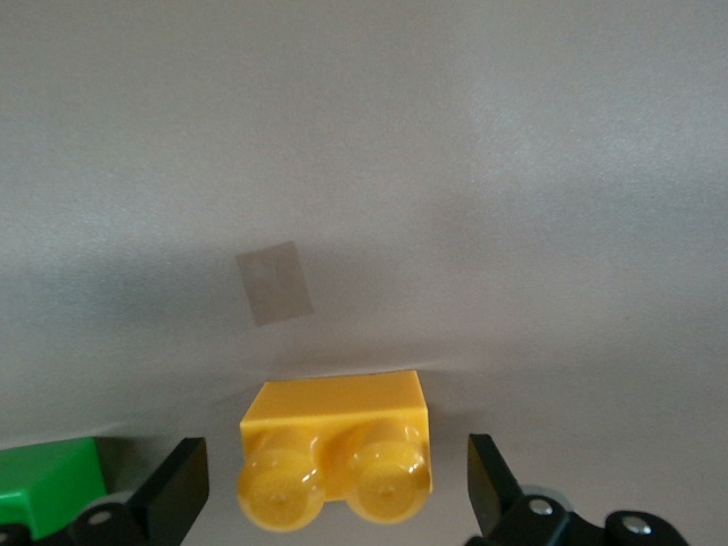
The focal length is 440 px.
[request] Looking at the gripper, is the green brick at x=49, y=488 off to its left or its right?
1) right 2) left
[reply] 2
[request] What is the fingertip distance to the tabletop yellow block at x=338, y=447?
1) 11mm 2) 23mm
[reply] 2
